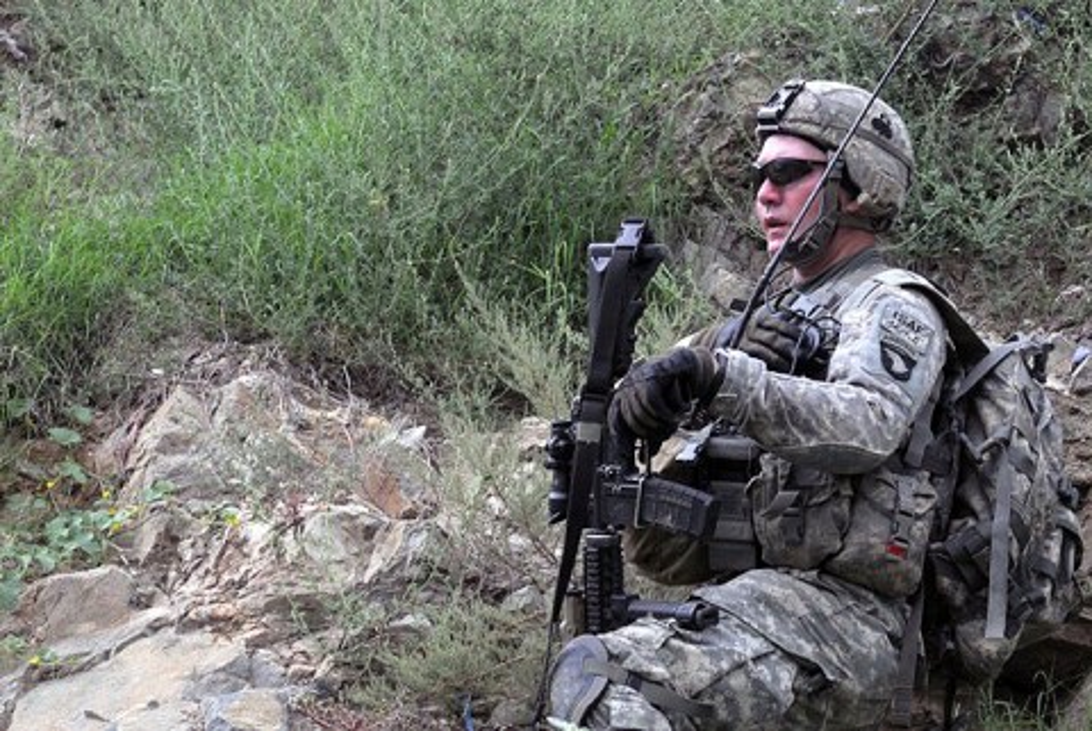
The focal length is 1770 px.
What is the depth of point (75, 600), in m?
5.008
